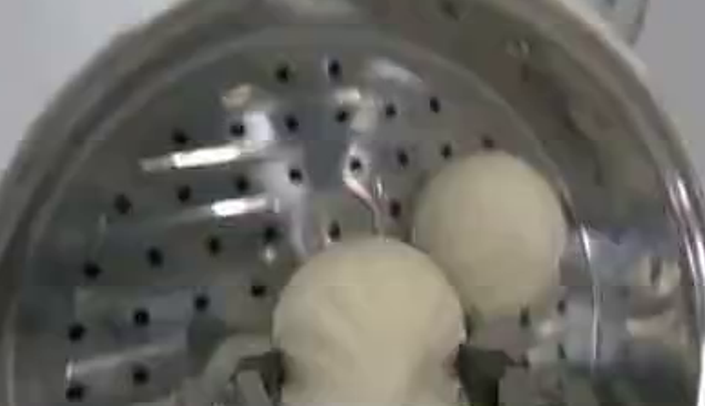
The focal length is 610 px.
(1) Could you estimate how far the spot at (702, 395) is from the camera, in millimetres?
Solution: 256
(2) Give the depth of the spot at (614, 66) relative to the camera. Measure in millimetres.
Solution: 250
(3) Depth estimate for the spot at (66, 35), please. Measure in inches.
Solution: 15
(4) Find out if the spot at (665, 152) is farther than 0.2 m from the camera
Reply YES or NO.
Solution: YES
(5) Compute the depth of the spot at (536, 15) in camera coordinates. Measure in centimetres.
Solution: 24
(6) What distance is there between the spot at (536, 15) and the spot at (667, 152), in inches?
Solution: 3
